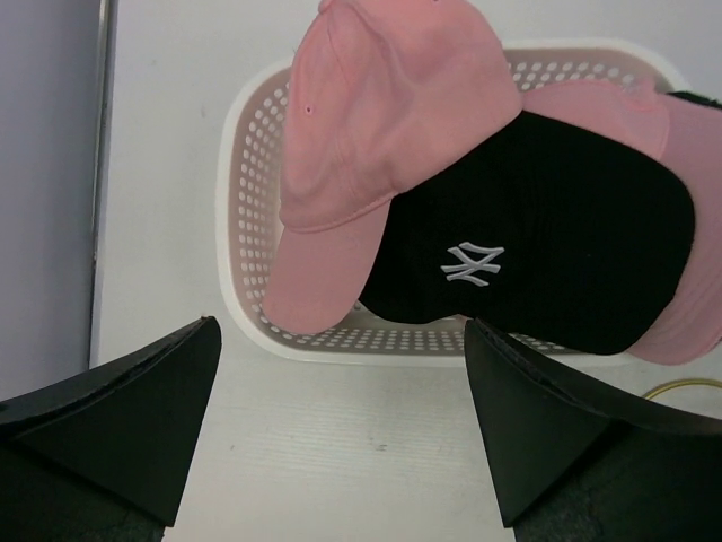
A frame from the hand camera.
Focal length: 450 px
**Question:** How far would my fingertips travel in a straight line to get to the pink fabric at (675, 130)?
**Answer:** approximately 0.254 meters

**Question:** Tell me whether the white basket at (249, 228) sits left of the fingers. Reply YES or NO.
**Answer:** YES

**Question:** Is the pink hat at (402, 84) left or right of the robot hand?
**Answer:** right

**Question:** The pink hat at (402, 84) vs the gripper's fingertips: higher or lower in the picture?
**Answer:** higher

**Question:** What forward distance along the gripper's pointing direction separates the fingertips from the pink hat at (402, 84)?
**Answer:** approximately 0.156 meters

